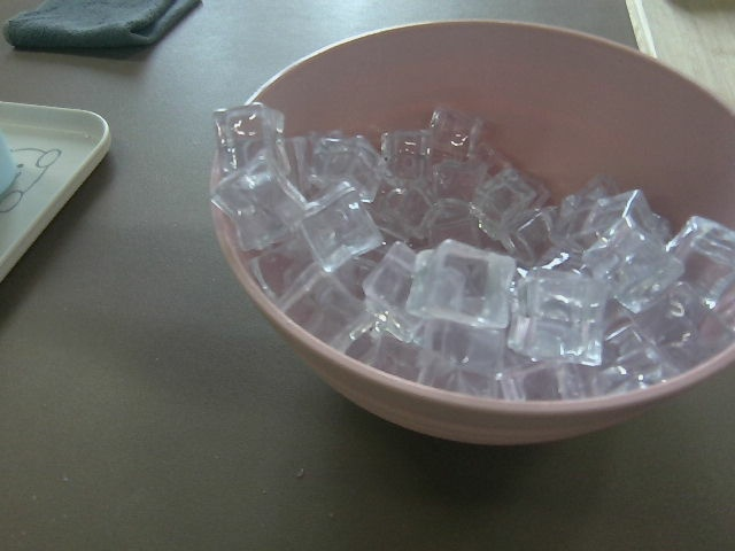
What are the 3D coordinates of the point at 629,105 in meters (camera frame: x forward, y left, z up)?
(0.236, -0.116, 0.077)

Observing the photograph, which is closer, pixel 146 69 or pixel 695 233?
pixel 695 233

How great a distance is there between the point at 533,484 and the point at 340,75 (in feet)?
0.633

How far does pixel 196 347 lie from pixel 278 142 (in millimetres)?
115

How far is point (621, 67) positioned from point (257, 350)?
0.208m

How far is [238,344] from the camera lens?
0.843 ft

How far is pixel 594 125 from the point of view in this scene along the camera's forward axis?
25.0 cm

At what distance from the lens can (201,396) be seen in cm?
24.1

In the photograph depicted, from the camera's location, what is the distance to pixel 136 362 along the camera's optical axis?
253 mm

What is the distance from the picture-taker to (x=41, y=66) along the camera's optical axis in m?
0.425

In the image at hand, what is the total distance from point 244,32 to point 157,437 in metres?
0.353

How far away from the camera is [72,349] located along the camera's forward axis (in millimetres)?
258

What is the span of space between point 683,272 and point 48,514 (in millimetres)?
250

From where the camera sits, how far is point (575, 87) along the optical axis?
0.248 m

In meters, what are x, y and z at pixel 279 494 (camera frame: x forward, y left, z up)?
(0.213, 0.035, -0.086)

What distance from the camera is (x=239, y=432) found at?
0.753ft

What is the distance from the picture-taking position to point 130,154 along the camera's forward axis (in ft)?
1.149

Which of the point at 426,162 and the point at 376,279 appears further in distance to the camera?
the point at 426,162

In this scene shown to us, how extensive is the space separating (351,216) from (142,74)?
313 mm

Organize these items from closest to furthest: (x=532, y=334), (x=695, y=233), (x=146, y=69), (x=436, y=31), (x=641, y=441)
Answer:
(x=532, y=334), (x=695, y=233), (x=641, y=441), (x=436, y=31), (x=146, y=69)

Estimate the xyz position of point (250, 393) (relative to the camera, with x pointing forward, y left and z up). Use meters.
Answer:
(0.241, 0.053, -0.052)

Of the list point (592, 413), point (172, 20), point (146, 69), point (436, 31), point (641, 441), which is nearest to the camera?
point (592, 413)

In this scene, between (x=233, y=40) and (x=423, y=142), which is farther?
(x=233, y=40)
